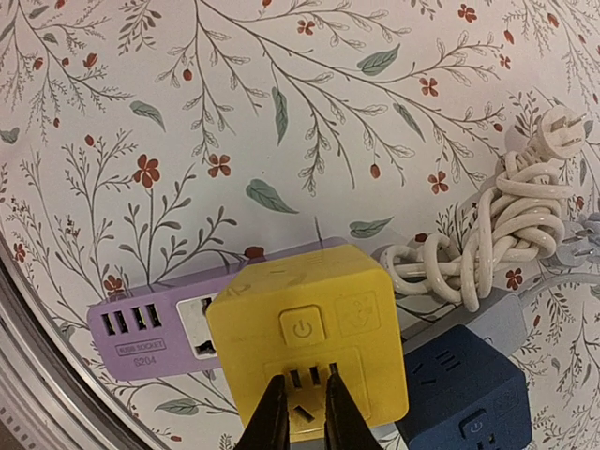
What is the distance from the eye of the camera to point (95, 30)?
0.168 meters

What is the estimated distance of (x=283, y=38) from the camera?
0.176 meters

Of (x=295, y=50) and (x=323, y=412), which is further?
(x=295, y=50)

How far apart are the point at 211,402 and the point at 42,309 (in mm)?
146

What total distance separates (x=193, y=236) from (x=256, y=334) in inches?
4.06

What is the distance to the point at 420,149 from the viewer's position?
183 millimetres

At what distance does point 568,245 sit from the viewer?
0.563ft

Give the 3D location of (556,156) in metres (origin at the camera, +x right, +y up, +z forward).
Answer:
(0.157, 0.041, 0.150)

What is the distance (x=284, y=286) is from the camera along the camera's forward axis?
96mm

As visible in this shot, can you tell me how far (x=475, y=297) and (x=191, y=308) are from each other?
148mm

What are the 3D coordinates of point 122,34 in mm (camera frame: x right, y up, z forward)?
(-124, 130, 170)

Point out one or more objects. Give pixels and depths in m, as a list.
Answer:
- white plug [561, 122]: 0.141 m
- dark blue cube socket [465, 393]: 0.110 m
- purple power strip [150, 329]: 0.151 m
- yellow cube socket [310, 337]: 0.093 m

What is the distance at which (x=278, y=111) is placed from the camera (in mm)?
178

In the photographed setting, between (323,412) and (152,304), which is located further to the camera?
(152,304)

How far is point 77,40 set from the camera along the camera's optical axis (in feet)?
0.551

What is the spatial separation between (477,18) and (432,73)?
2.86 inches

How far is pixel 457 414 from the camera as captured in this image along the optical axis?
4.01 inches

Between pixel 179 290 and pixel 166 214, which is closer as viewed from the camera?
pixel 179 290
